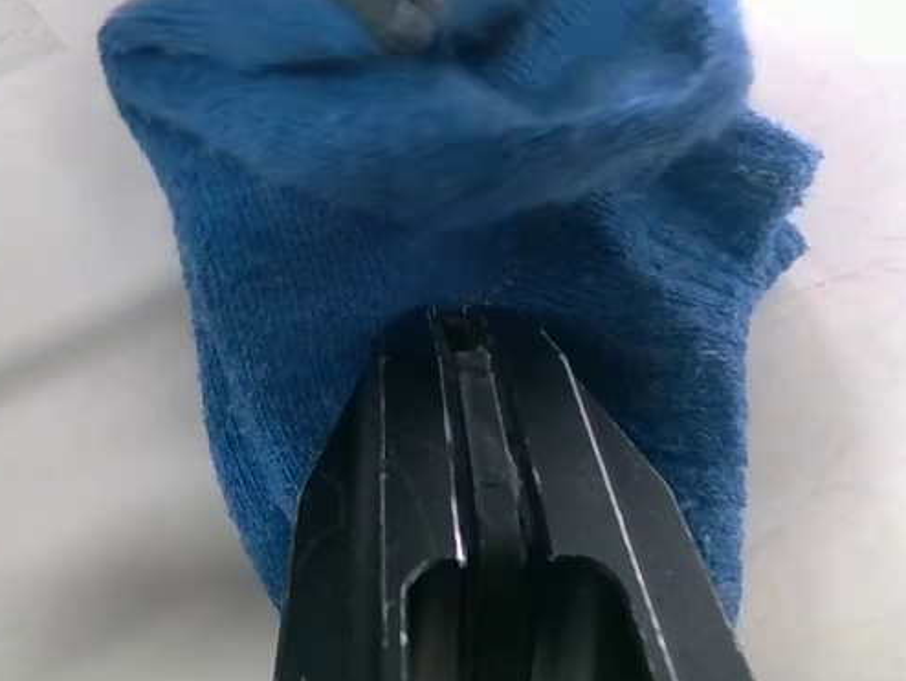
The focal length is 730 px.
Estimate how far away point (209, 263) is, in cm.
9.2
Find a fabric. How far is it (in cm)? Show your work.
Pixel: (248, 96)
Edges: (194, 326), (814, 165)
Size in pixels = √((814 - 194)² + (326 - 165)²) = 641 px
Physical size ≈ 8.0 cm
Distance from the camera = focal length · physical size / size in pixels = 730 · 8.0 / 641 = 9.1 cm
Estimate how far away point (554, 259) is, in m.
0.09
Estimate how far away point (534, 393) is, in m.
0.07
